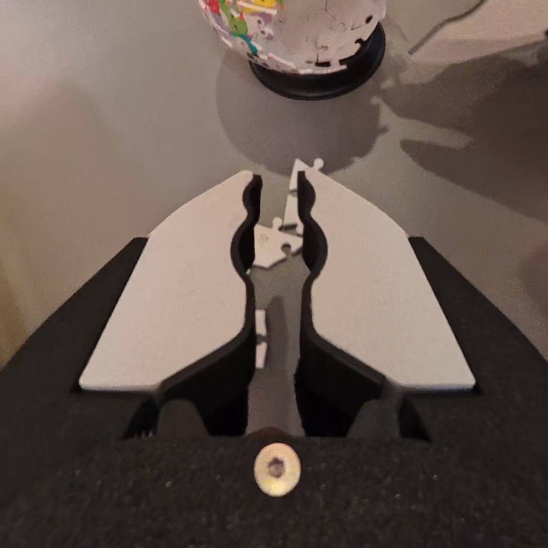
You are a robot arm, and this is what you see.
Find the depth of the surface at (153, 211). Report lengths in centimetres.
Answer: 22.3 cm
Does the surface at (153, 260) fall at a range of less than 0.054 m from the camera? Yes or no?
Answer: no
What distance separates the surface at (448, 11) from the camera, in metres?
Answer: 0.224 m
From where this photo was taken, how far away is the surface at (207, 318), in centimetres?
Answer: 7.7 cm
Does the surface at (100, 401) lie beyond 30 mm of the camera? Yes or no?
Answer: yes
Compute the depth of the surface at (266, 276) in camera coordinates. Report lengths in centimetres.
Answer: 20.5 cm
